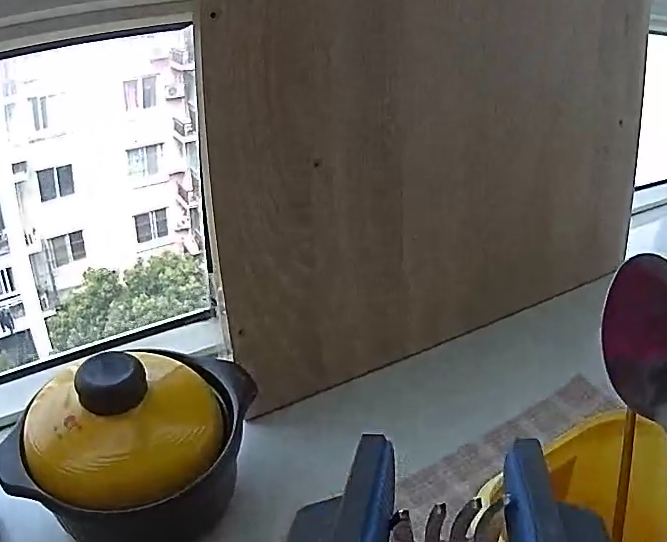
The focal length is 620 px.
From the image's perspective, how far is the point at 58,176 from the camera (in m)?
0.488

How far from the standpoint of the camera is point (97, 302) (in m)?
0.554

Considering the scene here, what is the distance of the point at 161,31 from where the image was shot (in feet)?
1.526

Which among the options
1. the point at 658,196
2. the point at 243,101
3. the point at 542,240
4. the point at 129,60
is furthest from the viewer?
the point at 658,196

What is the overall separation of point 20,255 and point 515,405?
18.38 inches

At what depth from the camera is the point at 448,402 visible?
54.4 centimetres

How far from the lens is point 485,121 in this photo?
56.0 cm

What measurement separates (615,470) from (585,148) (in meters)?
0.431

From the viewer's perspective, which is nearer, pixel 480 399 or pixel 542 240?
pixel 480 399

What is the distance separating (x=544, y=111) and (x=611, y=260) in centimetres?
26.6

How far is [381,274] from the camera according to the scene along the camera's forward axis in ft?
1.813

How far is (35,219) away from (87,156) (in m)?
0.070

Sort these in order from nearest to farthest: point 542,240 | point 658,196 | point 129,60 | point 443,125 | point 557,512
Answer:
point 557,512, point 129,60, point 443,125, point 542,240, point 658,196

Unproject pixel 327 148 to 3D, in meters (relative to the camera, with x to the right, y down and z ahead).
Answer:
(-0.006, -0.096, 0.481)

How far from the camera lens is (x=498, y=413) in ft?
1.729

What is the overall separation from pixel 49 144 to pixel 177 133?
11.7 cm

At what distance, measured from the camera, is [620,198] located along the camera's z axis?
2.368 ft

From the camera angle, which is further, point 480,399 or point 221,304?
point 480,399

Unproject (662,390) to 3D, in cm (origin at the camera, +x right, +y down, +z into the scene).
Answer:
(9.5, 3.5, 15.9)

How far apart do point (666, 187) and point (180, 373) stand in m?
0.956

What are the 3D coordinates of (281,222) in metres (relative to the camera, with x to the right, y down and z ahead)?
(-0.041, -0.038, 0.481)

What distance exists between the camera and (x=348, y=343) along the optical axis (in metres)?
0.557
